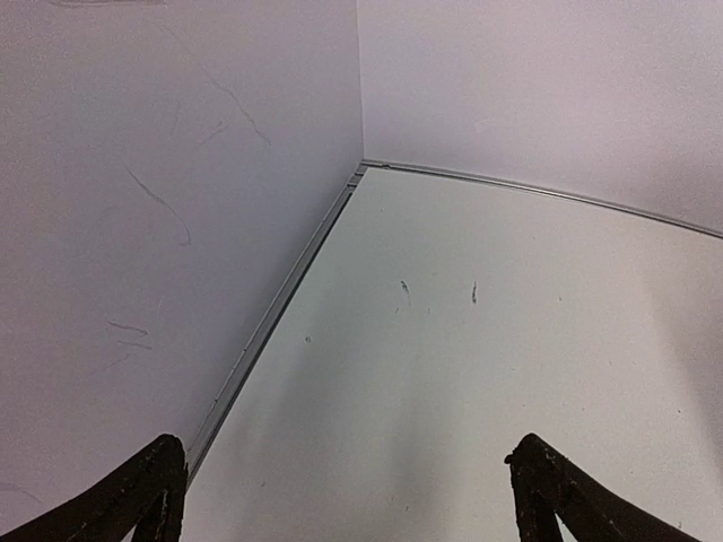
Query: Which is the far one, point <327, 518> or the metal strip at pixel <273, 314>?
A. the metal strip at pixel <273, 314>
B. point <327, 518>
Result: A. the metal strip at pixel <273, 314>
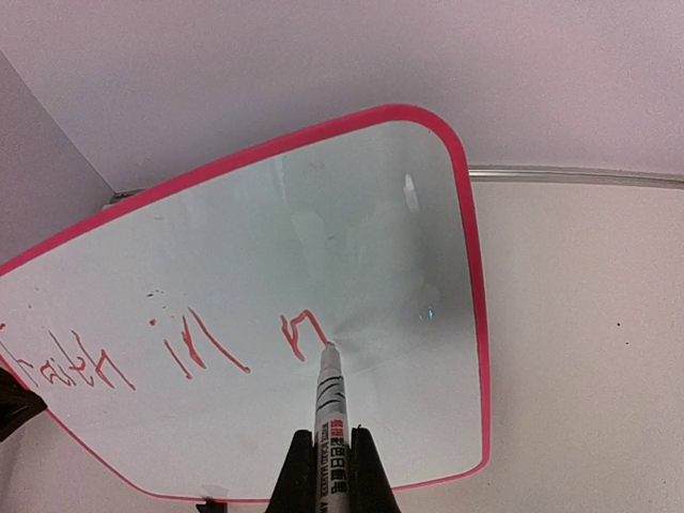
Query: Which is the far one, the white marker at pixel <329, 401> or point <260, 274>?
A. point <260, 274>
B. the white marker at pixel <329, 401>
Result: A. point <260, 274>
